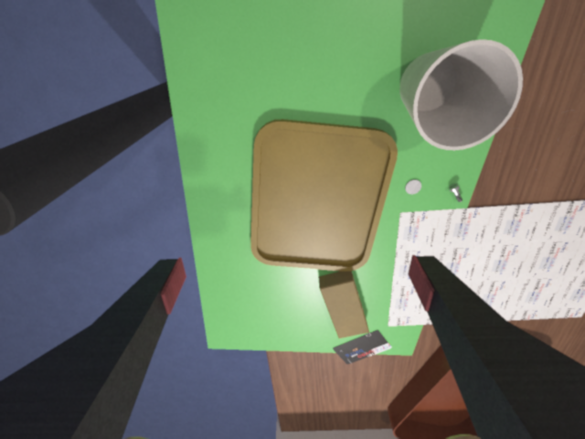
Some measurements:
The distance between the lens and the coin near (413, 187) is 38 cm.
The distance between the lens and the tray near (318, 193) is 38 cm.
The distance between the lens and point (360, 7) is 29 cm.
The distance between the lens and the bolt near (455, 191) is 37 cm.
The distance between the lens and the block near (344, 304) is 44 cm.
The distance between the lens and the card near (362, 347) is 53 cm.
